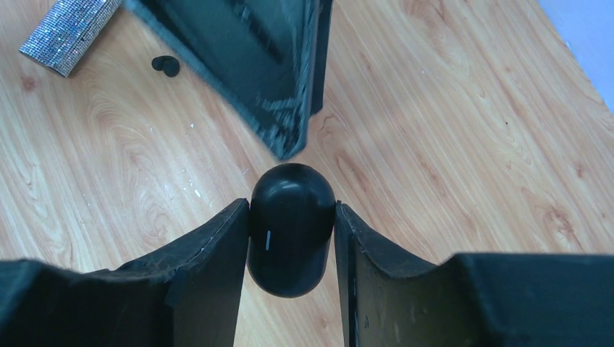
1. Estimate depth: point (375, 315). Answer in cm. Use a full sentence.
The photo places point (375, 315) at a depth of 6.2 cm.
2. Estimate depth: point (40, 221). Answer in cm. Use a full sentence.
The photo places point (40, 221) at a depth of 28.3 cm.
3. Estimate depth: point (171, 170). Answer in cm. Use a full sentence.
The photo places point (171, 170) at a depth of 30.7 cm.
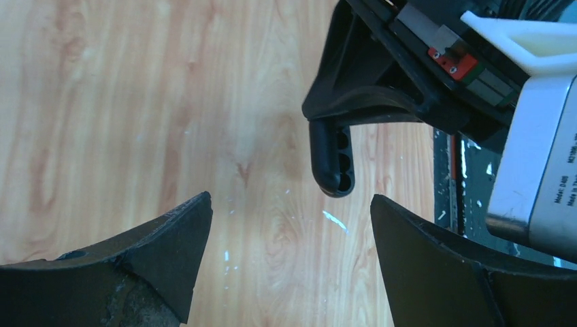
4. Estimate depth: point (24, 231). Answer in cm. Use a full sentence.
The photo places point (24, 231) at a depth of 22.6 cm.
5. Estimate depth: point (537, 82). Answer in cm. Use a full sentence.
The photo places point (537, 82) at a depth of 7.2 cm.
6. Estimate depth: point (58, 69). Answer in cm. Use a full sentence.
The photo places point (58, 69) at a depth of 24.8 cm.
